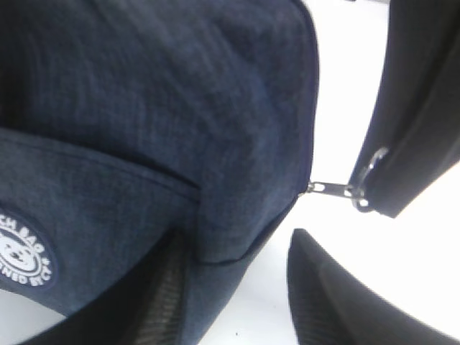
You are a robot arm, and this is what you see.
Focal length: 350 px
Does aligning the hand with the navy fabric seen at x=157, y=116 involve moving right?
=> no
